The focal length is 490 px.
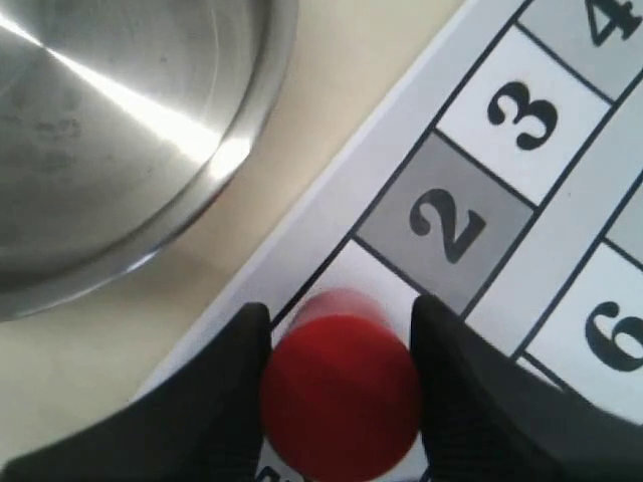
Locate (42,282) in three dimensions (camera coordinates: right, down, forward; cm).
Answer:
(-7.0, 1.5, 12.5)

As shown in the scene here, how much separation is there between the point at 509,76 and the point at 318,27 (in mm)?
68

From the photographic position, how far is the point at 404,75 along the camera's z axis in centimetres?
17.2

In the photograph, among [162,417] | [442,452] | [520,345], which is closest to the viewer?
[162,417]

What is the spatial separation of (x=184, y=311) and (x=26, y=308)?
51 millimetres

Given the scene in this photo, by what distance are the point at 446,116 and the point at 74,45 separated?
0.429 feet

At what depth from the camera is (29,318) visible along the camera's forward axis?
0.543 feet

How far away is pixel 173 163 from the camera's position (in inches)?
6.66

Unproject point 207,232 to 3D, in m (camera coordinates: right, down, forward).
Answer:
(-0.038, 0.004, 0.167)

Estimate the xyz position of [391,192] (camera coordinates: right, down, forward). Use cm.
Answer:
(2.4, -1.0, 16.8)

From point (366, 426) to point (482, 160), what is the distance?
0.104 m

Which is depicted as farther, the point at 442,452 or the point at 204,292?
the point at 204,292

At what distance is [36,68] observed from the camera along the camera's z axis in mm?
173

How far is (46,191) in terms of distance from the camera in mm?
168

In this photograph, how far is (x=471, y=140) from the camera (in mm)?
169

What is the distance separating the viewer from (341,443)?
99 millimetres

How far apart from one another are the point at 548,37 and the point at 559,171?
0.047 m

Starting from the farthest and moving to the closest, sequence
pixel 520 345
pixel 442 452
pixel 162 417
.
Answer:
1. pixel 520 345
2. pixel 442 452
3. pixel 162 417

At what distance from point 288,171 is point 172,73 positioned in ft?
0.173

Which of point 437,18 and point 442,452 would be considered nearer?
point 442,452

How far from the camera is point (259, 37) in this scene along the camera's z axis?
0.165m

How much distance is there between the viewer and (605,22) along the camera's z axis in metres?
0.173

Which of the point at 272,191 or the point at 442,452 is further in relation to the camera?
the point at 272,191
